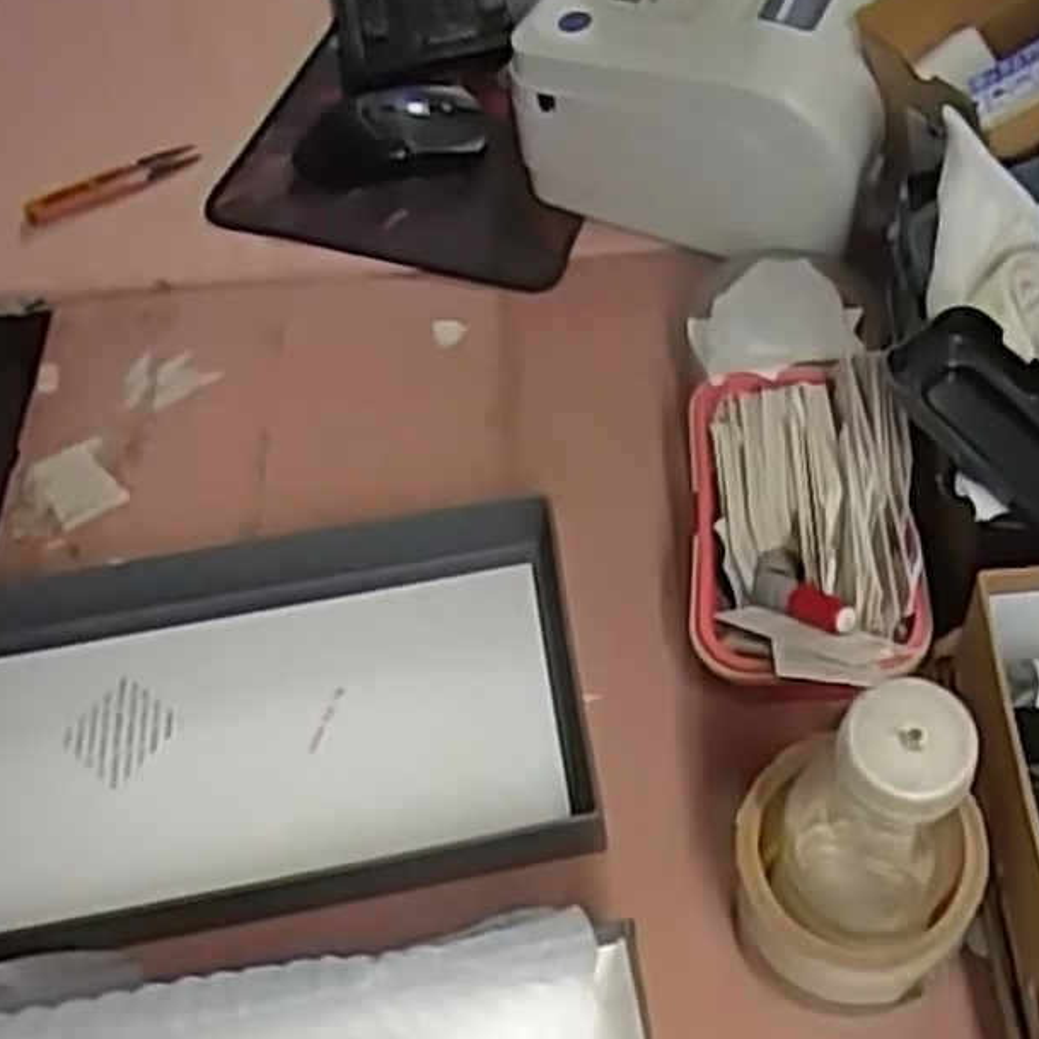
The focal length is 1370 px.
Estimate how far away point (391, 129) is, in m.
0.790
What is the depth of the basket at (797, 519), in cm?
61.8
